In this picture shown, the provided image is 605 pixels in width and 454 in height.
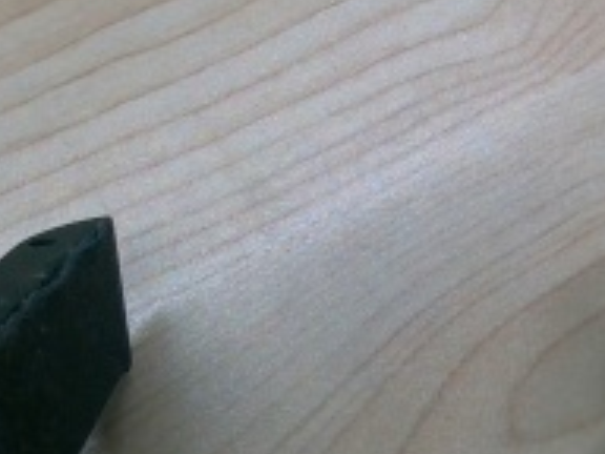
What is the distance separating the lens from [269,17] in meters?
0.132

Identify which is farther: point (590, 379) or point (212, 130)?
point (212, 130)

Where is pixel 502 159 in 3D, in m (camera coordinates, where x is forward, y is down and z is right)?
(0.116, -0.011, 0.034)

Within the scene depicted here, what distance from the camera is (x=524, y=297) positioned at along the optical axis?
0.341 ft

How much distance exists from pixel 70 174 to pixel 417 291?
0.198ft

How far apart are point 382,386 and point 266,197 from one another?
36 mm

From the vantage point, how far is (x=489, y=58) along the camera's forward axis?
126 millimetres

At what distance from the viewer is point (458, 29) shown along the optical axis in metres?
0.129

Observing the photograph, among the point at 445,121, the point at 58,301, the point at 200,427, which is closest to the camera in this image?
the point at 58,301

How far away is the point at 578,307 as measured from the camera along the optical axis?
10.3 centimetres

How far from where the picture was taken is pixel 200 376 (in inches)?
3.96

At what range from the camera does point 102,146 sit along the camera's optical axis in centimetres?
12.0

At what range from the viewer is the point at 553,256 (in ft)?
0.351

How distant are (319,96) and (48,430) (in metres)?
0.073

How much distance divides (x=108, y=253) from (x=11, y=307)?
0.019 meters

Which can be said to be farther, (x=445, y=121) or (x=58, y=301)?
(x=445, y=121)

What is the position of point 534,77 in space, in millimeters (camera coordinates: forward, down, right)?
(123, -27, 42)

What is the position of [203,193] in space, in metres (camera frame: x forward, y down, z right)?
(0.115, -0.005, -0.016)

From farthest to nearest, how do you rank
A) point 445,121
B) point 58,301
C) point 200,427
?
point 445,121, point 200,427, point 58,301

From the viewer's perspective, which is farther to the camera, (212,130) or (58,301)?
(212,130)

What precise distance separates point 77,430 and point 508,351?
0.200ft

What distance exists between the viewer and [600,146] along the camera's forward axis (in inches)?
4.57
